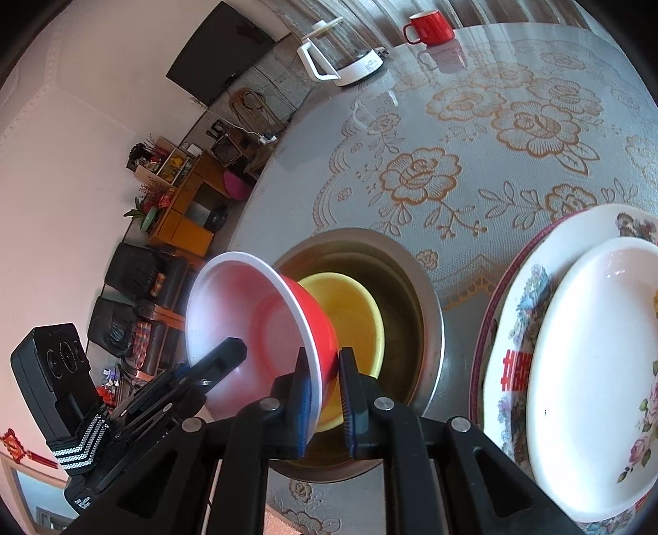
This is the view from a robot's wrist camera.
Operator: Can the camera see the steel basin right now? Write 1 for yes and 0 for no.
Robot: 1
Operator: How far is the yellow bowl at pixel (x=354, y=313) away from the surface at (x=153, y=469)?
Robot: 13.6 cm
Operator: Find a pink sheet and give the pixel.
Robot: not found
